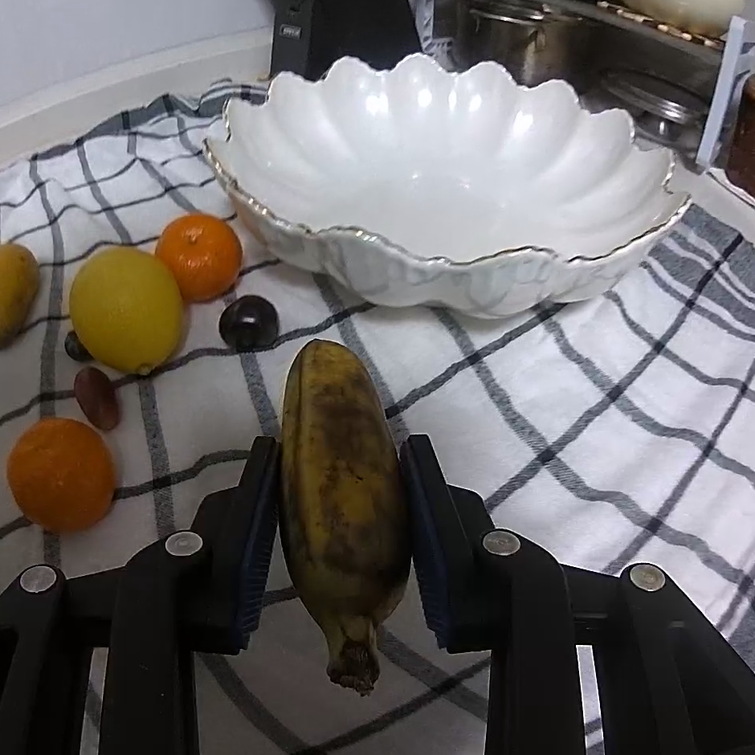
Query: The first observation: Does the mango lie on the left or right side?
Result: left
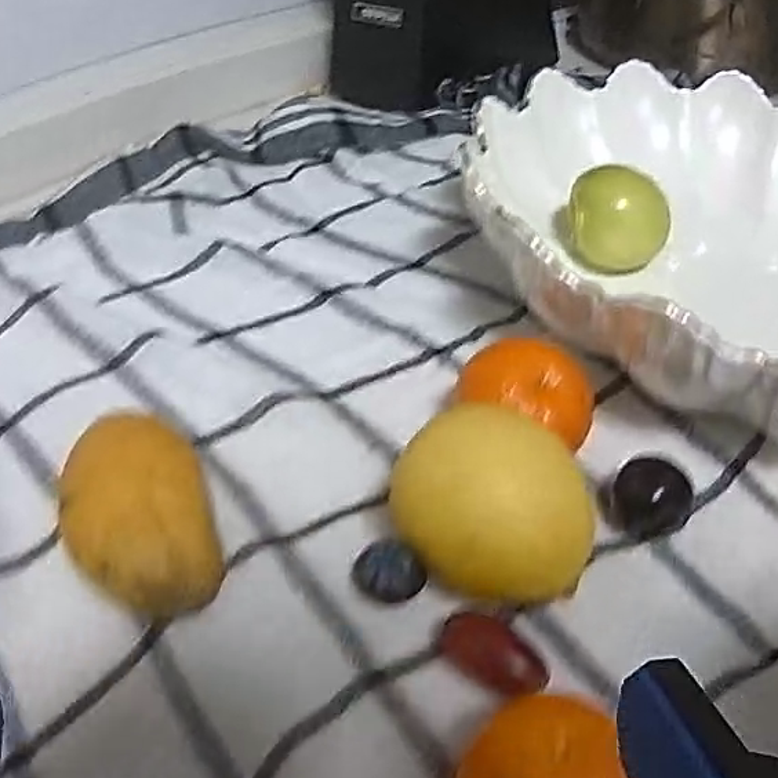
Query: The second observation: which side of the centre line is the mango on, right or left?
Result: left
